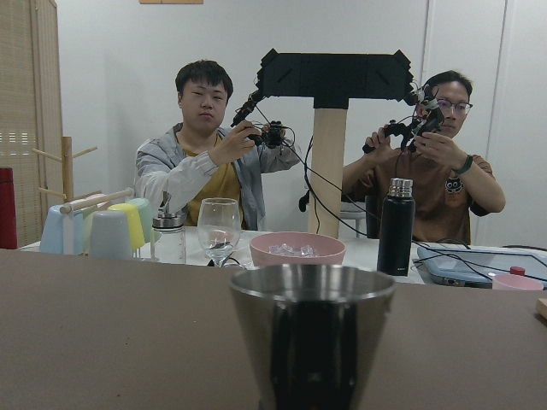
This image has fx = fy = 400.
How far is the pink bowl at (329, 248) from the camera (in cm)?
83.8
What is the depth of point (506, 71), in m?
2.27
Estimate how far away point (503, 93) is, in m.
2.29
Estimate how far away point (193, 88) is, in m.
1.31
